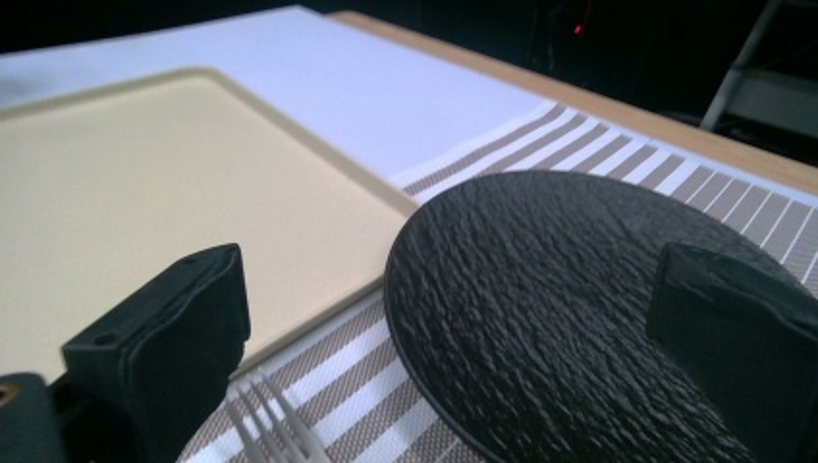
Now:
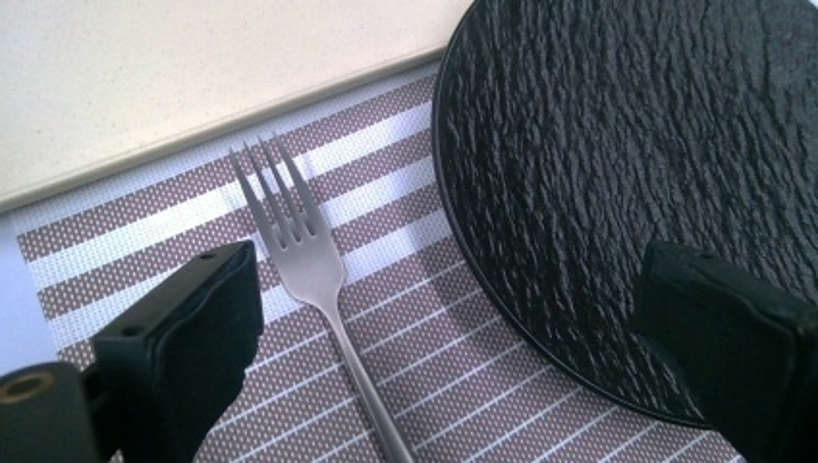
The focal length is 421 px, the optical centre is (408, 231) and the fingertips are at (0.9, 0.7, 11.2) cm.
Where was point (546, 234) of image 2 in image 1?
[517, 388]
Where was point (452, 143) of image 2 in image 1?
[409, 337]
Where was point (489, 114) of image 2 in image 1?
[432, 309]
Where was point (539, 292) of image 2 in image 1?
[530, 439]
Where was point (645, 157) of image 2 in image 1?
[569, 304]
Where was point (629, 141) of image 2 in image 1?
[551, 297]
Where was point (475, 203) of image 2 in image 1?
[444, 379]
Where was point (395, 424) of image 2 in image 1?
out of view
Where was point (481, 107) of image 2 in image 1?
[424, 305]
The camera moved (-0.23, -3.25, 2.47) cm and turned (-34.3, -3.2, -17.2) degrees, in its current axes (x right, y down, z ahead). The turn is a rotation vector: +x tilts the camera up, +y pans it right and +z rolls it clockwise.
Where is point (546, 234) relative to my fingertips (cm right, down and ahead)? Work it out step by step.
Match in image 1: (517, 388)
Lens distortion: small
With the camera's turn undone = (517, 388) rotated by (34.3, 3.2, 17.2) degrees = (524, 159)
Disparity in y = 159 - 234 = -75 px
Pixels from centre = 159 - 231 = -72 px
Depth = (focal length * move down - pixels from centre * move ahead) / disparity = (421 * (-3.25) - (-72) * 2.47) / (-75) = (-1368.25 - (-177.84)) / (-75) = -1190.41 / (-75) = 15.9 cm
Right of the camera = (x - centre x) * depth / focal length = (546 - 408) * 15.9 / 421 = 5.2 cm
Down from the camera = (y - centre y) * depth / focal length = (234 - 231) * 15.9 / 421 = 0.1 cm
Offset = (right, down, depth) - fingertips = (5.2, 0.1, 15.9) - (0.9, 0.7, 11.2) = (4.3, -0.6, 4.7) cm
If I closed now, would that point be between the fingertips? no
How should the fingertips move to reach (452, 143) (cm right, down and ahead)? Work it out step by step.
Match in image 1: (409, 337)
Lens distortion: small
With the camera's turn undone = (409, 337) rotated by (34.3, 3.2, 17.2) degrees = (440, 79)
Disparity in y = 79 - 143 = -64 px
Pixels from centre = 79 - 231 = -152 px
Depth = (focal length * move down - pixels from centre * move ahead) / disparity = (421 * (-3.25) - (-152) * 2.47) / (-64) = (-1368.25 - (-375.44)) / (-64) = -992.81 / (-64) = 15.5 cm
Right of the camera = (x - centre x) * depth / focal length = (452 - 408) * 15.5 / 421 = 1.6 cm
Down from the camera = (y - centre y) * depth / focal length = (143 - 231) * 15.5 / 421 = -3.2 cm
Offset = (right, down, depth) - fingertips = (1.6, -3.2, 15.5) - (0.9, 0.7, 11.2) = (0.7, -3.9, 4.3) cm
If I closed now, would that point be between the fingertips? no
